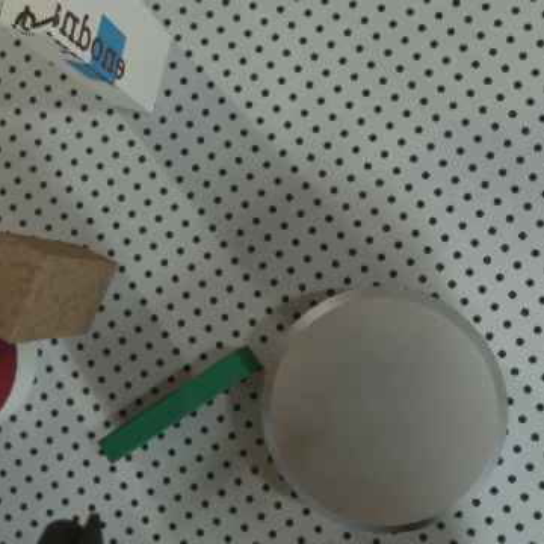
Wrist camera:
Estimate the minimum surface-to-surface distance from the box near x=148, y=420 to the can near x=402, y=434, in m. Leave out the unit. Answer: 0.007
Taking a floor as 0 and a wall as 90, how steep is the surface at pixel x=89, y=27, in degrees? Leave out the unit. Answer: 90
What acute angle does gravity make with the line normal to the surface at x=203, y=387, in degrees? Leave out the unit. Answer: 0
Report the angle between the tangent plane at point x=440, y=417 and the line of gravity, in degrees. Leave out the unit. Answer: 90
